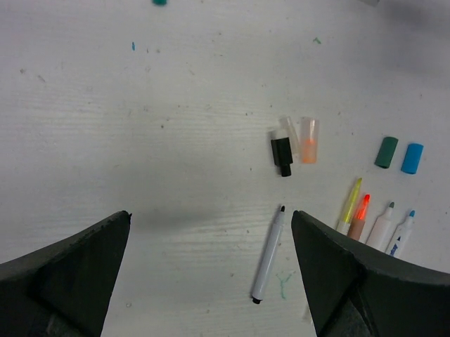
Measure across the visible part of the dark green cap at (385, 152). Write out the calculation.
Physical span ≈ 3.2 cm
Endpoints: (381, 167), (391, 137)
Span in the image = √((391 - 381)² + (167 - 137)²) = 32 px
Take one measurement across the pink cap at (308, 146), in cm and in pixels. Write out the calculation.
Physical span ≈ 4.2 cm
Endpoints: (307, 163), (310, 117)
Span in the image = √((310 - 307)² + (163 - 117)²) = 46 px
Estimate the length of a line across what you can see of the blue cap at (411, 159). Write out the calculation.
Physical span ≈ 3.2 cm
Endpoints: (407, 173), (416, 143)
Span in the image = √((416 - 407)² + (173 - 143)²) = 31 px
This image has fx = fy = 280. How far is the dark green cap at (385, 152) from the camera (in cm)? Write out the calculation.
Depth = focal length · physical span / span in the image = 280 · 3.2 / 32 = 28.0 cm
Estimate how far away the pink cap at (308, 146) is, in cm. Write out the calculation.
Depth = focal length · physical span / span in the image = 280 · 4.2 / 46 = 25.6 cm
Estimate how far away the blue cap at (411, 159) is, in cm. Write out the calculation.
Depth = focal length · physical span / span in the image = 280 · 3.2 / 31 = 28.9 cm
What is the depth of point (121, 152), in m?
0.209
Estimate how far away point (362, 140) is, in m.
0.264
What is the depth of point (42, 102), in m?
0.193
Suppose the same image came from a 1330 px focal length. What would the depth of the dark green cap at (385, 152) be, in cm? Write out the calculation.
Depth = focal length · physical span / span in the image = 1330 · 3.2 / 32 = 133.0 cm
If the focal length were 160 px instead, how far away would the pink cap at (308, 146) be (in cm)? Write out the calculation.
Depth = focal length · physical span / span in the image = 160 · 4.2 / 46 = 14.6 cm
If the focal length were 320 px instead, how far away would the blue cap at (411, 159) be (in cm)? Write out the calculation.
Depth = focal length · physical span / span in the image = 320 · 3.2 / 31 = 33.0 cm
